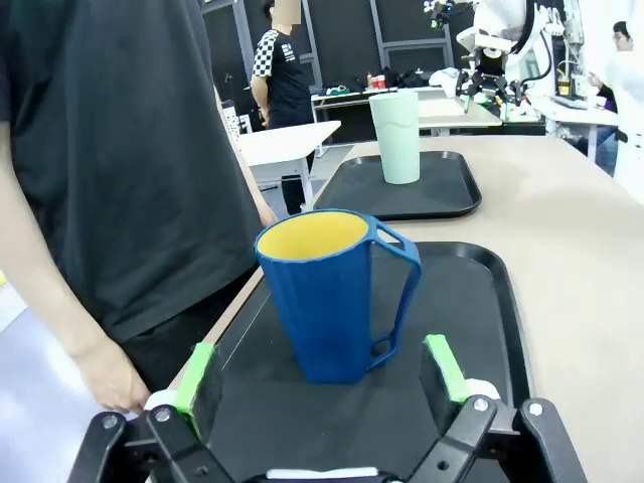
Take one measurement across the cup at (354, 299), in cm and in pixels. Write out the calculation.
True size ≈ 12.6 cm
Opposite edges: (321, 210), (378, 365)
Size in pixels = sqrt((378 - 321)^2 + (365 - 210)^2) = 165 px
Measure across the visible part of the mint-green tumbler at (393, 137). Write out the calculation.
True size ≈ 7.4 cm
Opposite edges: (377, 138), (419, 136)
Size in pixels = sqrt((419 - 377)^2 + (138 - 136)^2) = 42 px
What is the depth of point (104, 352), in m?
0.356
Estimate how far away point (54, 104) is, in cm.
29.4
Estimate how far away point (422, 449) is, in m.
0.202
